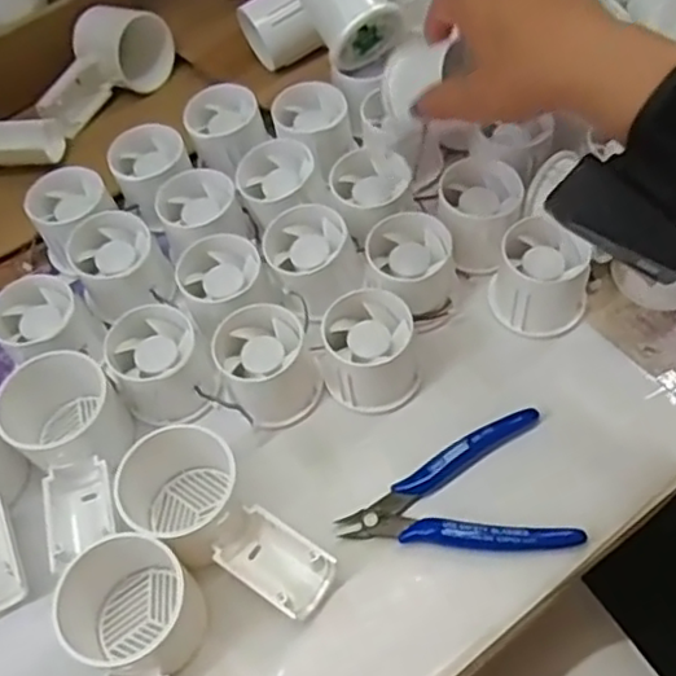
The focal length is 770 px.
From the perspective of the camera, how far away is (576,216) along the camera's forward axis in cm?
35.7

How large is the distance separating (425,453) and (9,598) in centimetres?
23.3

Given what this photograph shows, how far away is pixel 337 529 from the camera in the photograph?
0.41 metres

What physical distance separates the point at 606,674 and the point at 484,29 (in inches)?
15.18

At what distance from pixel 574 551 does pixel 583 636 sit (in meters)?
0.16

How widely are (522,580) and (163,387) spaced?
8.56 inches

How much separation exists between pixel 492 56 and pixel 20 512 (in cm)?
35.0

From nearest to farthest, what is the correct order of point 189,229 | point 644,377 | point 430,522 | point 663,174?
point 663,174 → point 430,522 → point 644,377 → point 189,229

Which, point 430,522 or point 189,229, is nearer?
point 430,522

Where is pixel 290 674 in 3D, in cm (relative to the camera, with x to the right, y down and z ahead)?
(-2.3, 16.6, 37.7)

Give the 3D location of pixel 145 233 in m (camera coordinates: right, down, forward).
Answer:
(-0.122, -0.066, 0.493)

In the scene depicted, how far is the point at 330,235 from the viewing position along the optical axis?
0.47m

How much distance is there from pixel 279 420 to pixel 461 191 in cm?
18.3

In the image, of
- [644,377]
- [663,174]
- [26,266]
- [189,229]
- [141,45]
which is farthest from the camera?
[141,45]

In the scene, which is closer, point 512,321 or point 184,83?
point 512,321

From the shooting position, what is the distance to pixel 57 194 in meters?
0.52

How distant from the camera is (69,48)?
24.43 inches

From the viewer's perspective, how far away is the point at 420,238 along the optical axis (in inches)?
18.29

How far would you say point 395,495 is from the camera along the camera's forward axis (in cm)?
41.2

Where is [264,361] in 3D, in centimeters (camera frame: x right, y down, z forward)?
(-4.1, 1.4, 43.3)

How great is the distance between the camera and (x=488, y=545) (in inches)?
15.27

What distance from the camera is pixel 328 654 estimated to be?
0.38 metres

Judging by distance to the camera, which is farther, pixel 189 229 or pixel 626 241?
pixel 189 229
